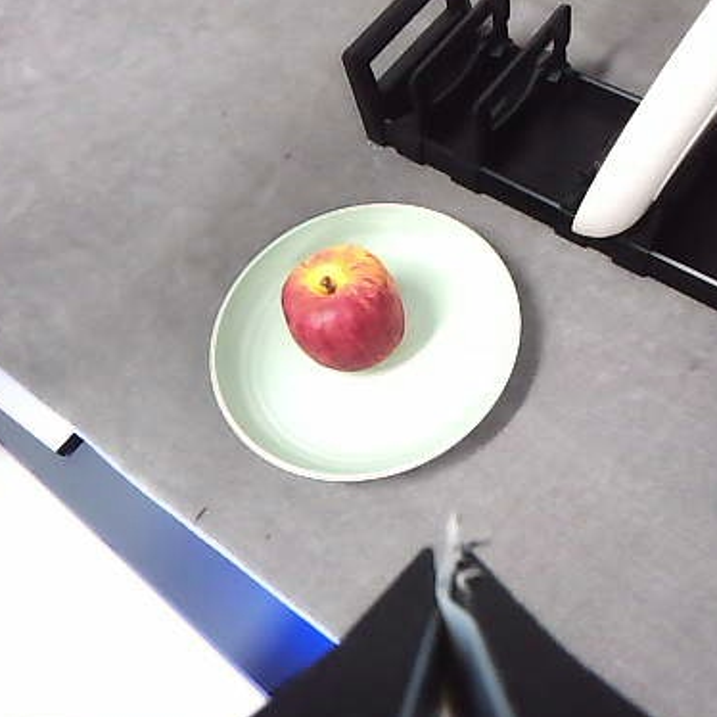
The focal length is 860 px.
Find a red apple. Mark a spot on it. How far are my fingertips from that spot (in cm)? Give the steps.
Where the fingertips would meet: at (447, 570), depth ≈ 13.4 cm
Red apple: at (342, 303), depth ≈ 49.8 cm
Forward = object depth - fingertip depth = 49.8 - 13.4 = 36.4 cm
Right of the fingertips ≈ -6.1 cm
Down from the fingertips ≈ -8.4 cm
Straight-line distance = sqrt(forward^2 + right^2 + down^2) = sqrt(36.4^2 + (-6.1)^2 + (-8.4)^2) = 37.9 cm
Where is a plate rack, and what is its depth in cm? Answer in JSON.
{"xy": [589, 140], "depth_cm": 60.5}
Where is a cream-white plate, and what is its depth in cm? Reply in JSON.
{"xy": [700, 71], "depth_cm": 39.4}
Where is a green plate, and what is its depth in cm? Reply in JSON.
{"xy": [434, 359], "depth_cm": 55.0}
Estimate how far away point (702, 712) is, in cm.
44.5
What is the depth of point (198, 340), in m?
0.590
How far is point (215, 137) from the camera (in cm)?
67.0
